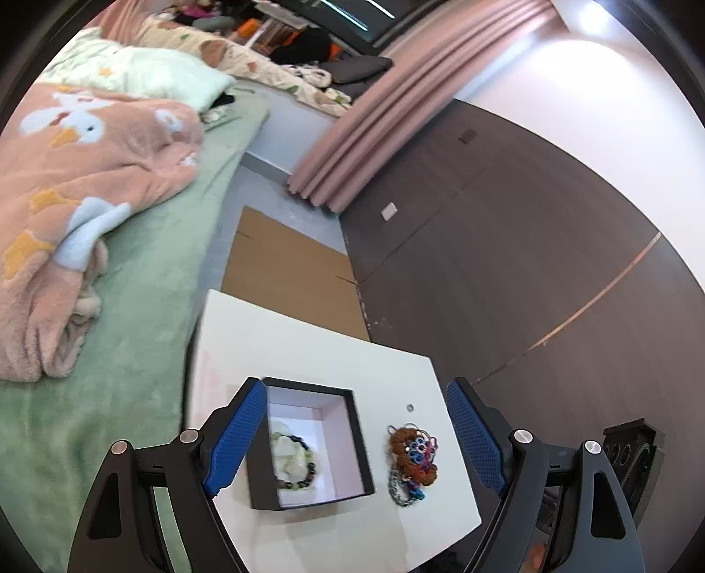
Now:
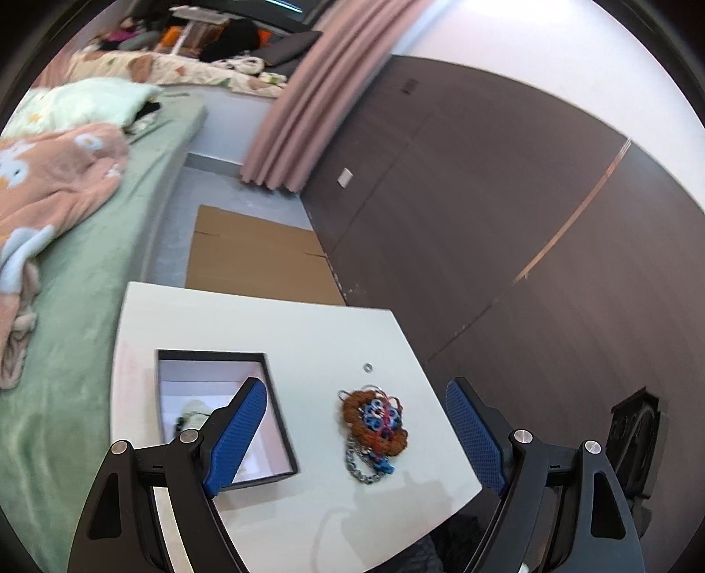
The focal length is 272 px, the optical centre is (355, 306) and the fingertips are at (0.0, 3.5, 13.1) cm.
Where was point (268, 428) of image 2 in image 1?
[345, 454]
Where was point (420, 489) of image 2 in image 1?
[439, 515]
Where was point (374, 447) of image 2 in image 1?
[414, 477]
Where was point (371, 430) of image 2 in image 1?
[414, 462]
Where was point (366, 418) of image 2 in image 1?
[410, 451]
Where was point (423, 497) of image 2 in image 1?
[440, 522]
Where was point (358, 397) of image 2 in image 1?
[405, 433]
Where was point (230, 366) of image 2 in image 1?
[319, 397]
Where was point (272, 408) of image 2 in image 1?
[352, 439]
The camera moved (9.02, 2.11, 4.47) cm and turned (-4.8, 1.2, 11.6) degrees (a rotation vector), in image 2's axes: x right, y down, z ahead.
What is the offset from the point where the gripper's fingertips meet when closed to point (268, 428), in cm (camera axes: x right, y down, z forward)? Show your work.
In image 1: (345, 454)
Lens distortion: too large to triangulate
Depth ≈ 22.2 cm
Right of the camera ≈ -8.0 cm
Down from the camera ≈ 11.2 cm
Offset = (right, down, depth) − fingertips = (-8.0, 11.2, 22.2) − (0.0, 3.5, 13.1) = (-8.0, 7.7, 9.1) cm
Between the fingers? no
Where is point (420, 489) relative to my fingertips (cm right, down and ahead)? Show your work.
In image 1: (439, 515)
Lens distortion: too large to triangulate
Depth ≈ 27.7 cm
Right of the camera ≈ 8.2 cm
Down from the camera ≈ 22.8 cm
Offset = (right, down, depth) − fingertips = (8.2, 22.8, 27.7) − (0.0, 3.5, 13.1) = (8.2, 19.3, 14.6) cm
Between the fingers? no
